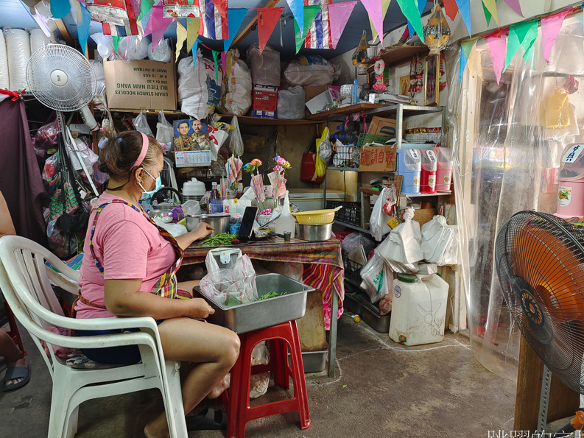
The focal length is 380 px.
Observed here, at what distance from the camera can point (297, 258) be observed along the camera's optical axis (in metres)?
2.26

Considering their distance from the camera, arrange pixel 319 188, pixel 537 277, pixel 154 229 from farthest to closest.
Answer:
1. pixel 319 188
2. pixel 154 229
3. pixel 537 277

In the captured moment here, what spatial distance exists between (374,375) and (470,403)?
1.89ft

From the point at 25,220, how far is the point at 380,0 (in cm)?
352

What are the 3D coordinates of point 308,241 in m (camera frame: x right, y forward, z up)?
(0.10, 2.32, -0.13)

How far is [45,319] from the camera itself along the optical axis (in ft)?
4.53

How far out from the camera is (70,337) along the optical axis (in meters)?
1.43

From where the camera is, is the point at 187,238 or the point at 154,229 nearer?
the point at 154,229

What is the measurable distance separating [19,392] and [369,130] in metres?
3.23

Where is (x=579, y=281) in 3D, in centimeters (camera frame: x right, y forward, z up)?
(88, 117, -19)

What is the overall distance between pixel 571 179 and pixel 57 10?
3.07m

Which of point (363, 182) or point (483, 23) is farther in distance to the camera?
point (363, 182)

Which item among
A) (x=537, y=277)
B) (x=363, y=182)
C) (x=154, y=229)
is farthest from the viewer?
(x=363, y=182)

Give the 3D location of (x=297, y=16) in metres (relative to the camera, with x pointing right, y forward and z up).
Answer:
(0.03, 2.17, 1.15)

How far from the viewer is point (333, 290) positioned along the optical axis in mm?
2411

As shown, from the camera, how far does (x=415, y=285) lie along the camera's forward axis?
289cm

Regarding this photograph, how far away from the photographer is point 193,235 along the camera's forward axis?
85.2 inches

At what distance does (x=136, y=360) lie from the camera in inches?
63.9

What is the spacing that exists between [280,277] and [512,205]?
5.50 ft

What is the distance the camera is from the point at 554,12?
2.25m

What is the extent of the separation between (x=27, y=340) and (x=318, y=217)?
2585 millimetres

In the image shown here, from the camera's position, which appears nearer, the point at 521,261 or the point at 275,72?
the point at 521,261

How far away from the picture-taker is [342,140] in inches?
156
